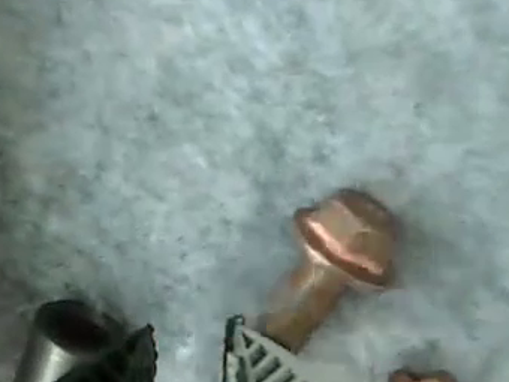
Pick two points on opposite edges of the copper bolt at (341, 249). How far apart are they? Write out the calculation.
Real size ≈ 2.5 cm
Endpoints: (318, 326), (359, 193)
Size in pixels = √((359 - 318)² + (326 - 193)²) = 139 px
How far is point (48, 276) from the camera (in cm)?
12.7
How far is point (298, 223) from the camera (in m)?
0.114
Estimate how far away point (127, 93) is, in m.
0.113
